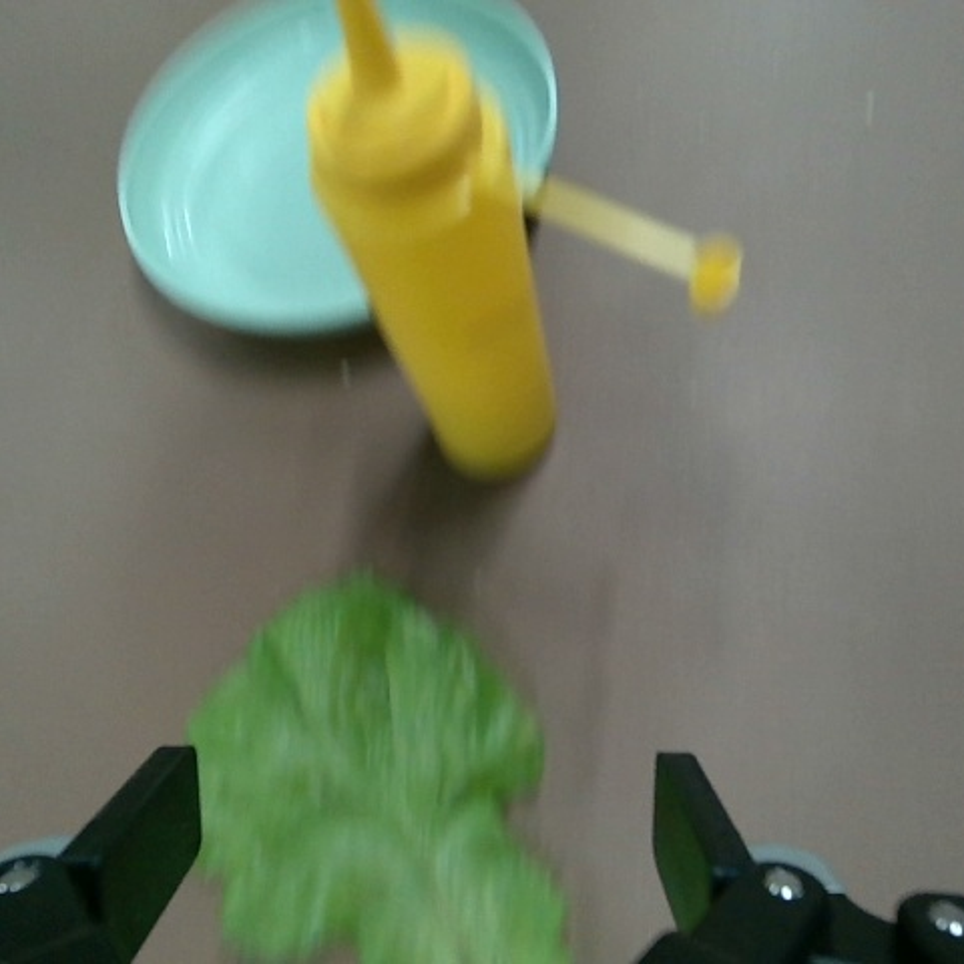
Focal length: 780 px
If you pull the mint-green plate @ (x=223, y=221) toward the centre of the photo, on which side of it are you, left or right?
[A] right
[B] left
A
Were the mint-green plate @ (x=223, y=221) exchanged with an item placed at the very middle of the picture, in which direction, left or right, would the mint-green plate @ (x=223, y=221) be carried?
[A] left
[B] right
B
